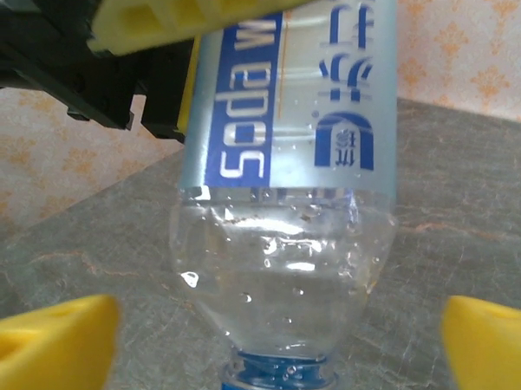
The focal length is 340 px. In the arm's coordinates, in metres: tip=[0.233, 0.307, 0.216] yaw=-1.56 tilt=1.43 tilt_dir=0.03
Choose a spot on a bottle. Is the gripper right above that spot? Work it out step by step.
Bottle: pixel (283, 224)
Spot straight below the gripper: (282, 312)
Offset right in the picture ≈ 0.005 m
Offset up in the picture ≈ 0.006 m
Picture right, in the arm's axes = (cos(yaw), sin(yaw)) = (cos(-1.56), sin(-1.56)) = (0.011, -1.000)
Picture up, in the arm's axes = (-sin(yaw), cos(yaw)) = (1.000, 0.011)
Move = offset right × picture right + offset up × picture up = 0.005 × (0.011, -1.000) + 0.006 × (1.000, 0.011) = (0.006, -0.005) m
Target = tip + move = (0.233, 0.307) + (0.006, -0.005) = (0.239, 0.302) m
Distance to move = √(0.006² + (-0.005)²) = 0.008 m
Lined up (within 0.02 m)? 0.008 < 0.02, so yes
